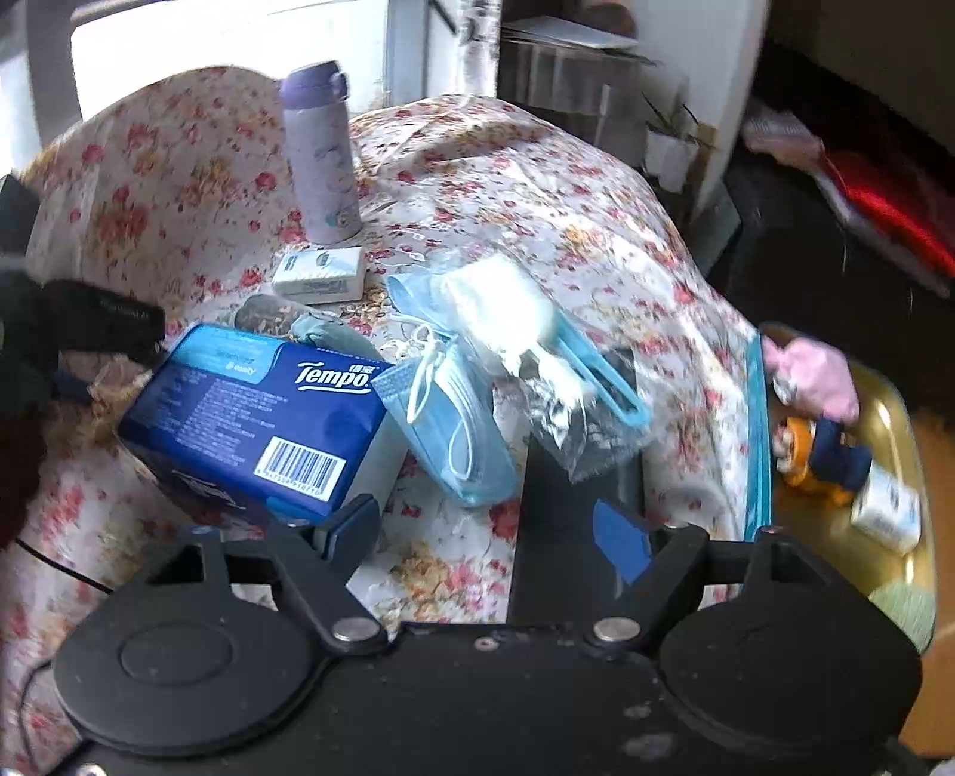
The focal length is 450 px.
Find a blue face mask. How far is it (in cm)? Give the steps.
Pixel: (433, 394)
Edge pixels: (412, 358), (501, 501)
Apparent size = √((501 - 412)² + (501 - 358)²) = 168 px
True size ≈ 7.5 cm
Distance from the camera = focal length × true size / apparent size = 450 × 7.5 / 168 = 20.1 cm
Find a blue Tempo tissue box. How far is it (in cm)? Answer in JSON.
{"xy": [253, 427], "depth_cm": 18.6}
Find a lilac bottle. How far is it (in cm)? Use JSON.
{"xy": [313, 92], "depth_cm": 29.4}
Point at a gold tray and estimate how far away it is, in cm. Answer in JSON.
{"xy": [817, 523], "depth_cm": 25.3}
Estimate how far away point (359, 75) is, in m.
1.130
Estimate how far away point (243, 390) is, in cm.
19.9
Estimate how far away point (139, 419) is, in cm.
18.5
